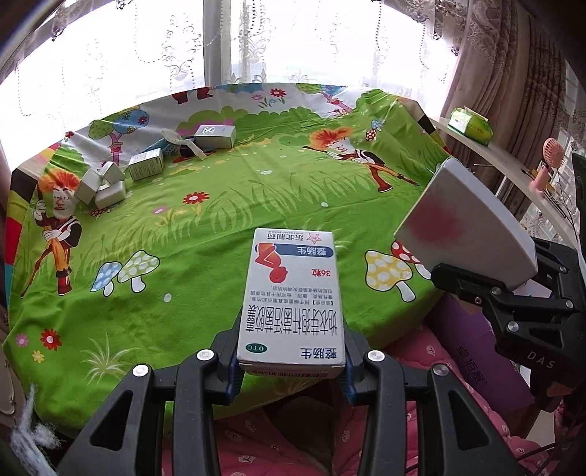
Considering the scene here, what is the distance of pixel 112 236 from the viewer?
255mm

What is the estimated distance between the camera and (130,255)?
0.23 m

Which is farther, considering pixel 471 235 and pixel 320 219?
pixel 320 219

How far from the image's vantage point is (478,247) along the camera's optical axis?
97 mm

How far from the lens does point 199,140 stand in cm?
42.0

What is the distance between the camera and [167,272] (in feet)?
0.71

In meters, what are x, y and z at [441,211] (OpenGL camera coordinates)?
(0.089, 0.025, -0.109)

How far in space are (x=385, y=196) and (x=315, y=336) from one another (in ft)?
1.06

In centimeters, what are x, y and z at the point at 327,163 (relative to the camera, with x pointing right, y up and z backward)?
(7.4, 17.1, -40.4)

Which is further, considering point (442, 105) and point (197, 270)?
point (442, 105)

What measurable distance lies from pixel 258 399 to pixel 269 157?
39.6cm

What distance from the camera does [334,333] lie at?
82mm

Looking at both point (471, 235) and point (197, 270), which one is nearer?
point (471, 235)

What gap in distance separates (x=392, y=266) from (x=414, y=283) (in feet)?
0.11

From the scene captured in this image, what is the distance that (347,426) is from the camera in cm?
20.7

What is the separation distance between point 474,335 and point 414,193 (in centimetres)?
26.4

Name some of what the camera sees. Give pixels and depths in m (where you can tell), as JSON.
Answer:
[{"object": "green tissue pack", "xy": [471, 124]}, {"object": "green cartoon cloth", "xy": [219, 219], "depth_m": 0.281}, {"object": "purple carton", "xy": [476, 351]}, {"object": "grey box", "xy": [465, 223], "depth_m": 0.099}, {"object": "greenish box", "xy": [146, 166], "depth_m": 0.353}, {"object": "white medicine box", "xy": [291, 293], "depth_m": 0.092}]

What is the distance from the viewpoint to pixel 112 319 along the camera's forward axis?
17.6 cm
